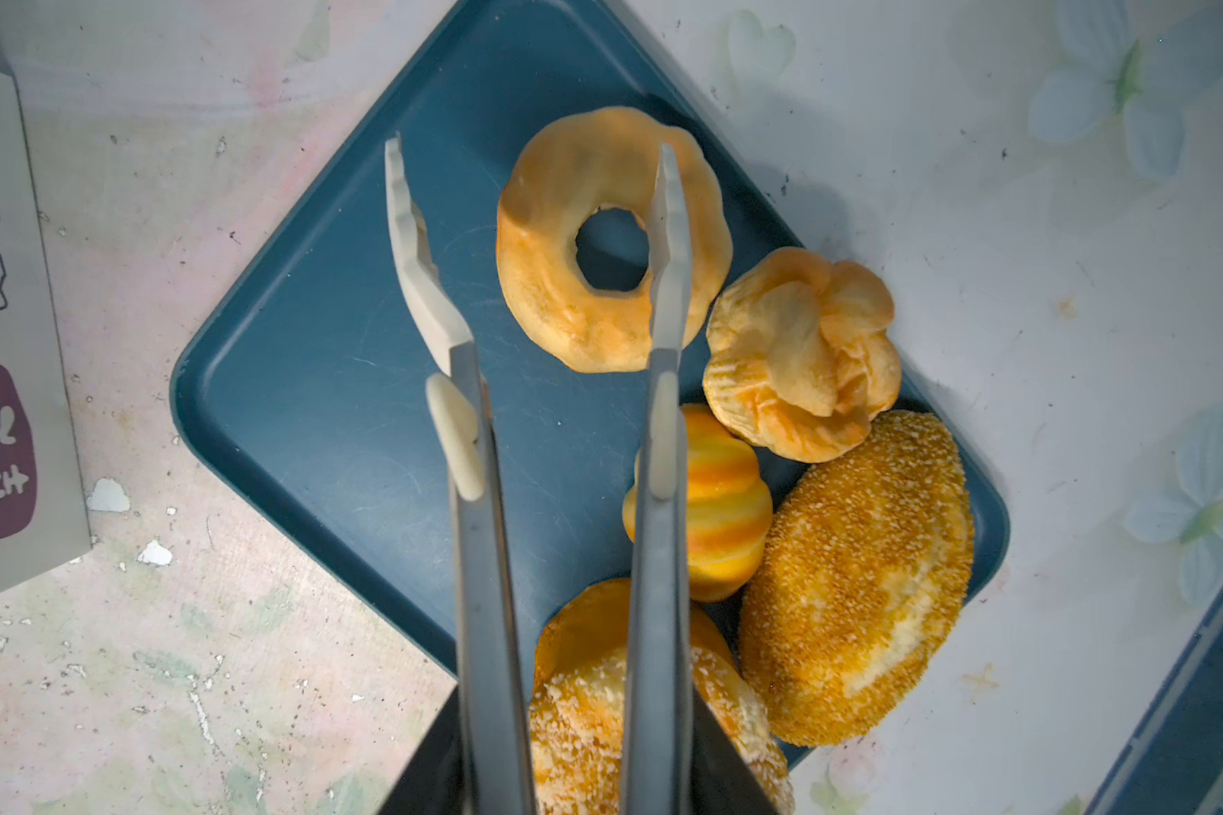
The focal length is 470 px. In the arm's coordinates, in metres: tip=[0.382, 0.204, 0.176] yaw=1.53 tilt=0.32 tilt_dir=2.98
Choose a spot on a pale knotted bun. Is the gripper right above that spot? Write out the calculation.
Pale knotted bun: pixel (800, 352)
Spot straight below the gripper: (550, 492)
Error right in the image ≈ 0.093 m
Error up in the image ≈ 0.067 m
Image right, in the arm's axes = (cos(yaw), sin(yaw)) = (cos(1.53), sin(1.53)) = (0.041, 0.999)
Image up, in the arm's axes = (-sin(yaw), cos(yaw)) = (-0.999, 0.041)
Move = error right × image right + error up × image up = 0.093 × (0.041, 0.999) + 0.067 × (-0.999, 0.041) = (-0.063, 0.096) m
New position = tip + move = (0.382, 0.204) + (-0.063, 0.096) = (0.319, 0.300) m
Length of the move = √((-0.063)² + 0.096²) = 0.115 m
Lined up (within 0.02 m)? 0.115 ≥ 0.02, so no
